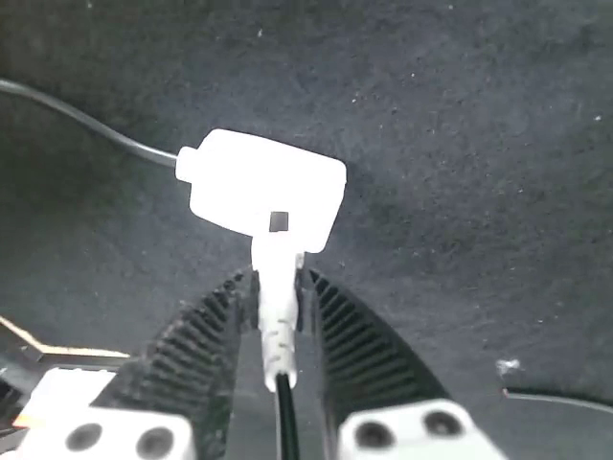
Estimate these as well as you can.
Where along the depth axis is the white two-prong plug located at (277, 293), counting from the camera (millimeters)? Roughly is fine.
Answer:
126mm
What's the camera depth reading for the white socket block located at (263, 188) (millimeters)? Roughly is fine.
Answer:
138mm
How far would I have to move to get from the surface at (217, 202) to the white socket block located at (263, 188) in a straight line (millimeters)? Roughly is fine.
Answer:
19mm
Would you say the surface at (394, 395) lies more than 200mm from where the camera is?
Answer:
no
